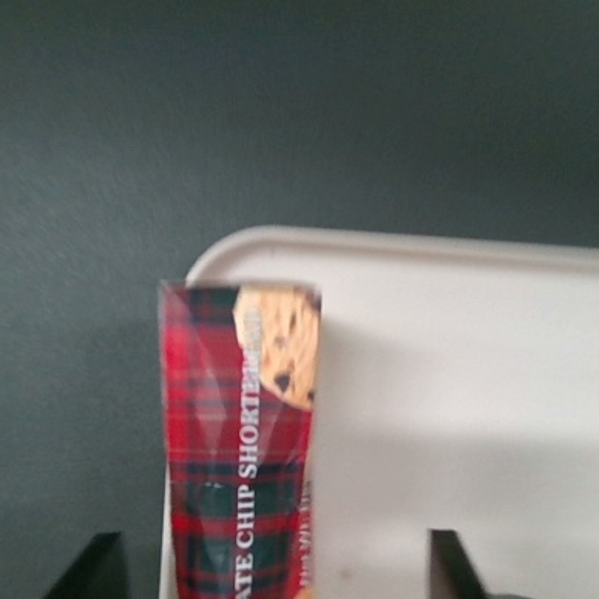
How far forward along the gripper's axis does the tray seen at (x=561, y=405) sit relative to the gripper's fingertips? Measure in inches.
3.4 inches
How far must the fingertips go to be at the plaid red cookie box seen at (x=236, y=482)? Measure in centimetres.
3.5 centimetres
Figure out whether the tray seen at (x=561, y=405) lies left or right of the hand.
right
